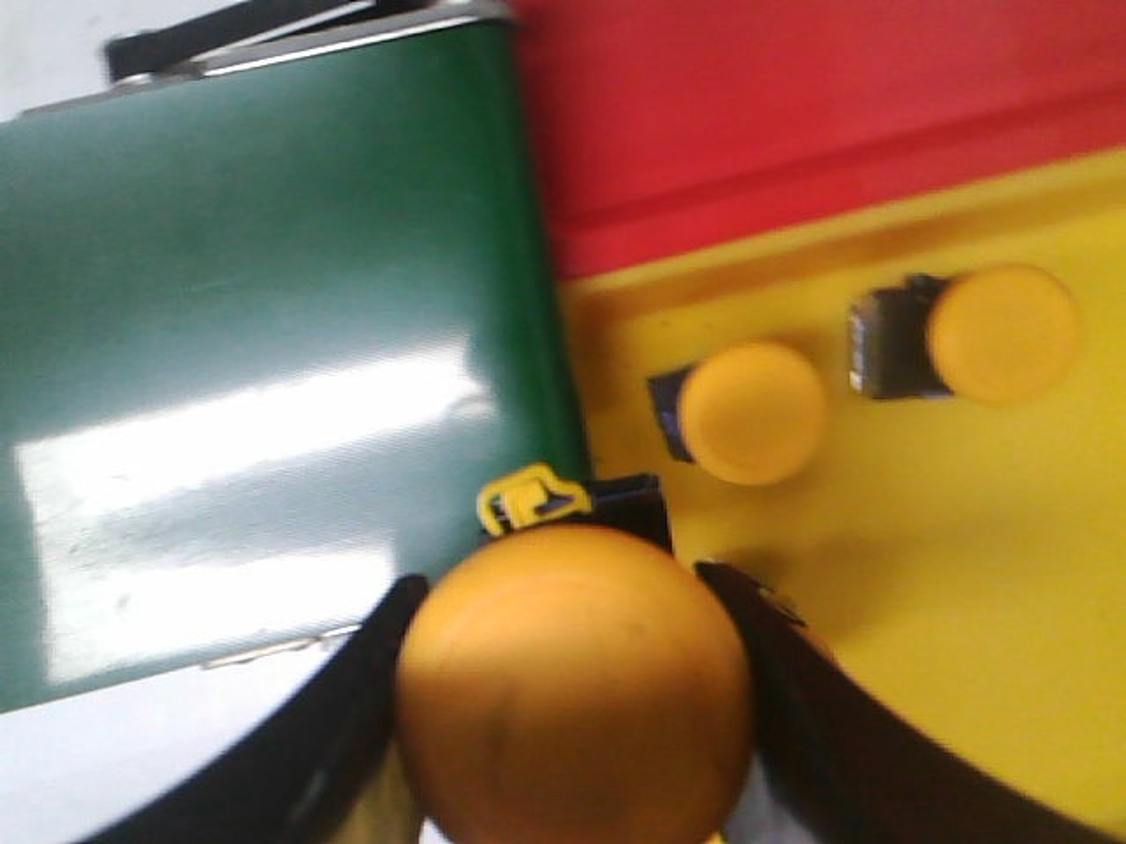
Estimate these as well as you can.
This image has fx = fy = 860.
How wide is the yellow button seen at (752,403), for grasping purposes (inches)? 1.5
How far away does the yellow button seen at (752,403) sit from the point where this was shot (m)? 0.223
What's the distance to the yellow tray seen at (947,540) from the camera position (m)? 0.300
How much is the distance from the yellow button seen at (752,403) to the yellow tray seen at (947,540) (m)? 0.124
